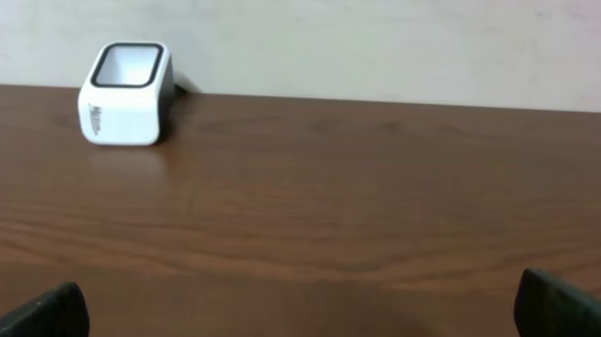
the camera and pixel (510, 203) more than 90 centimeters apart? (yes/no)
no
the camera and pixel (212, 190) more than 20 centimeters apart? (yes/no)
yes
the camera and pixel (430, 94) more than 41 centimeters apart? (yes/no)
yes
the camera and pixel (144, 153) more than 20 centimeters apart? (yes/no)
yes
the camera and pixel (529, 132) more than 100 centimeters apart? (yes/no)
no
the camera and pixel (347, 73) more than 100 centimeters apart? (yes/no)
no
